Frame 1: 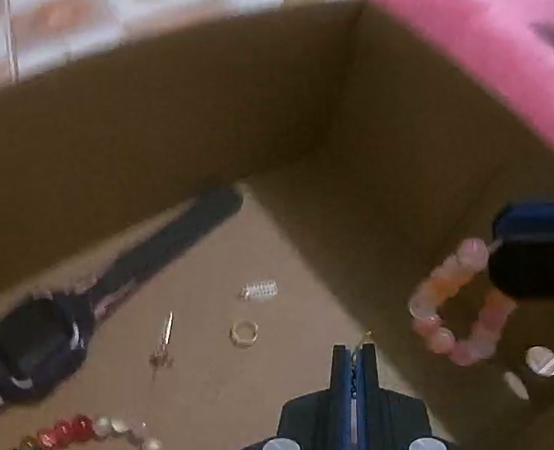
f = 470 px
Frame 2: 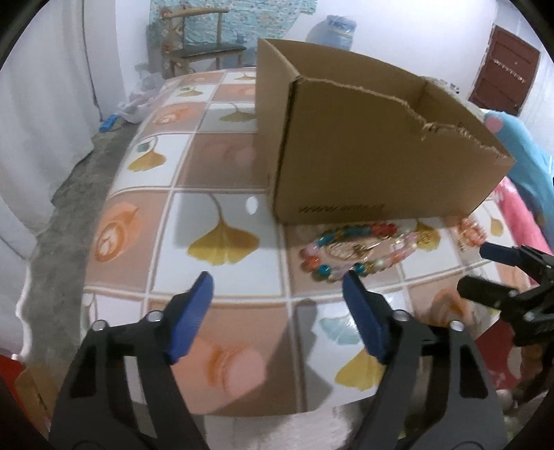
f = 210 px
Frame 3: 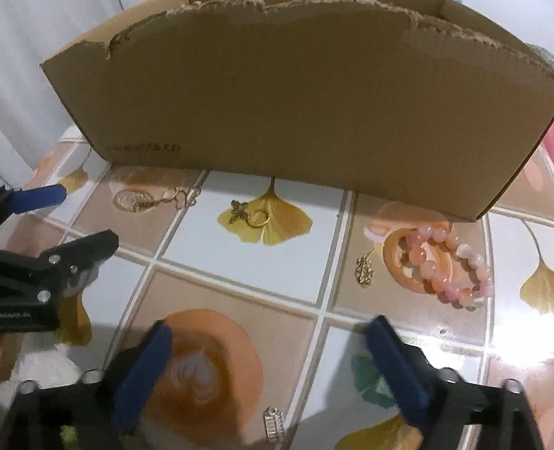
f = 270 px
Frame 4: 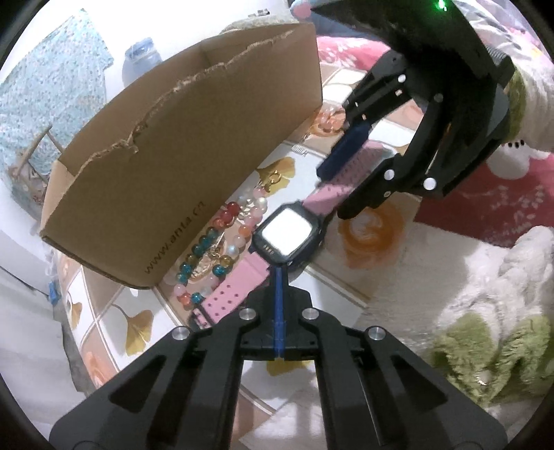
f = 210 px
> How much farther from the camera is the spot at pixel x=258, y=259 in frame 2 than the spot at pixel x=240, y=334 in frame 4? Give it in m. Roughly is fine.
0.08 m
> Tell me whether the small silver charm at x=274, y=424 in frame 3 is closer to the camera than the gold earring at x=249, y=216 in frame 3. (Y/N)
Y
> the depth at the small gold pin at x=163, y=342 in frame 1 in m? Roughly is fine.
approximately 0.21 m
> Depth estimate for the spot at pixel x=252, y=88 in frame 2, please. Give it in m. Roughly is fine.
approximately 0.34 m
